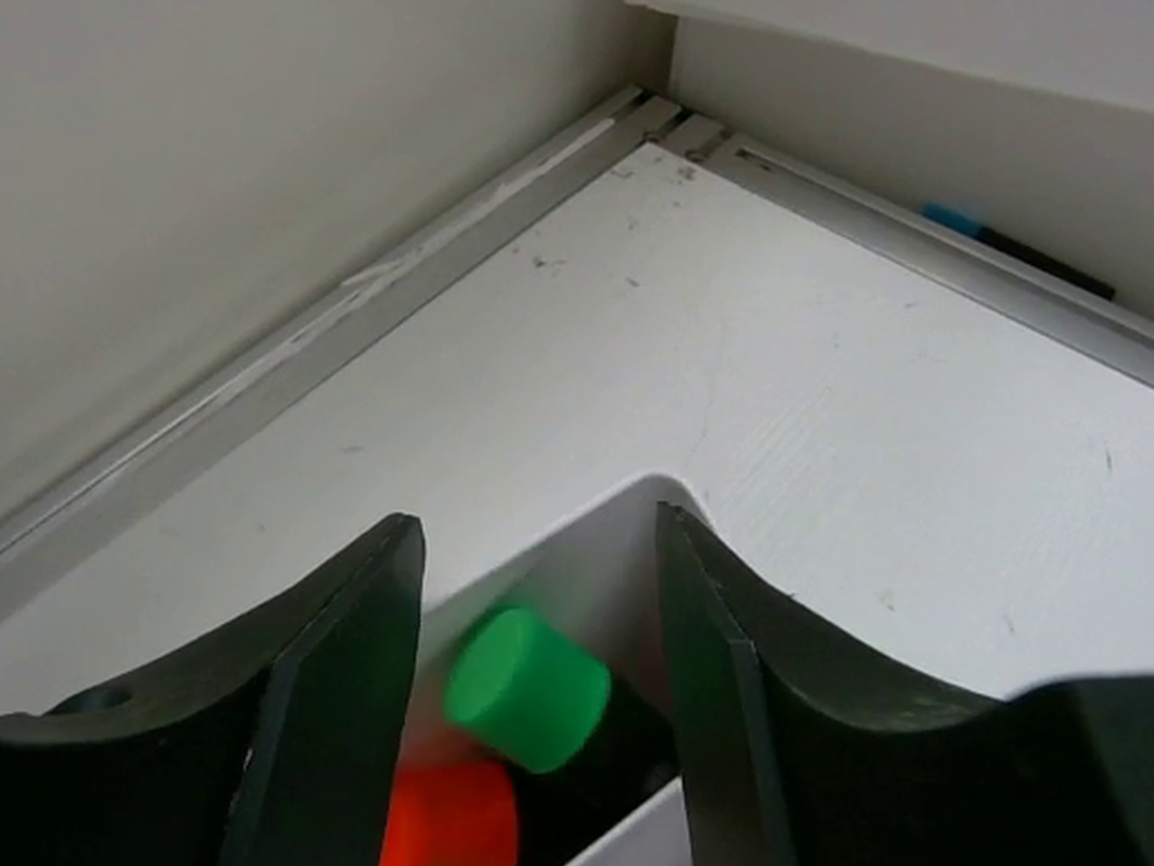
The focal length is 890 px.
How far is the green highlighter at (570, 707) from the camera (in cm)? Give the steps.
True span ≈ 2.5 cm
Opposite edges: (525, 769), (602, 665)
Apparent span = sqrt((602 - 525)^2 + (769 - 665)^2) = 129 px
Distance from the camera = focal length * true span / apparent span = 890 * 2.5 / 129 = 17.2 cm
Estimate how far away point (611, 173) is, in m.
0.464
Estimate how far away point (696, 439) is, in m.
0.355
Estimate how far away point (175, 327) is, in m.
0.361
